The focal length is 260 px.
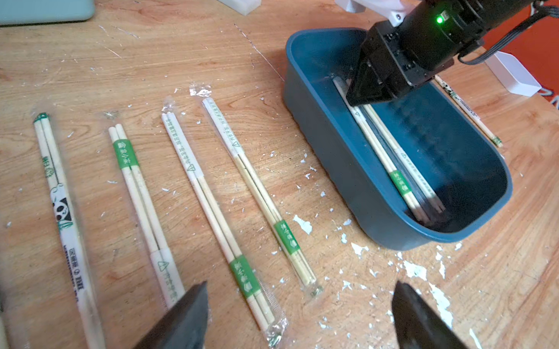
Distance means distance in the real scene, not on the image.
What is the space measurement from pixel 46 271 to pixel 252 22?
0.350 meters

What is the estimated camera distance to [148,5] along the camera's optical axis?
0.335 meters

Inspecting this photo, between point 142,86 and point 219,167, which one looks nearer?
point 219,167

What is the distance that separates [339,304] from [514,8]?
0.247m

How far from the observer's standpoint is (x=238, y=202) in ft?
0.755

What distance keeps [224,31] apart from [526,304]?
45.2 centimetres

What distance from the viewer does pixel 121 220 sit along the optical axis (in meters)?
0.203

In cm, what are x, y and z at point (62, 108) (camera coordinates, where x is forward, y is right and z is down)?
(23.6, -19.1, -5.6)

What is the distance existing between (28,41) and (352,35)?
348 mm

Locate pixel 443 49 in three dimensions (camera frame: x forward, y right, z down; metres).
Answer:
(0.214, 0.149, -0.106)

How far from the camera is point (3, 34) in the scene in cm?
26.0

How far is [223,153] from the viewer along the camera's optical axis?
25.1cm

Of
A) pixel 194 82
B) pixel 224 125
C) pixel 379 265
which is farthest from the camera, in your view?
pixel 194 82

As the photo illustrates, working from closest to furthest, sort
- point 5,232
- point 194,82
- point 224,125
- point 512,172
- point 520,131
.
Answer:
point 5,232 < point 224,125 < point 194,82 < point 512,172 < point 520,131

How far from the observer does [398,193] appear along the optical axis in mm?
274

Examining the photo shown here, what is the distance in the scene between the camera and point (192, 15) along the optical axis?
34.6cm

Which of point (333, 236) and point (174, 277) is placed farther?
point (333, 236)

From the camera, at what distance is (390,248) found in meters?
0.224

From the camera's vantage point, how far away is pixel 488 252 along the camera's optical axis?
26.7 centimetres

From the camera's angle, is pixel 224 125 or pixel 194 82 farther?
pixel 194 82

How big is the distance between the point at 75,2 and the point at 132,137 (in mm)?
162

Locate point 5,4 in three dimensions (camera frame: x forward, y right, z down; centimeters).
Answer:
(24.5, -25.6, -15.0)

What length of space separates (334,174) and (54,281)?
214 millimetres
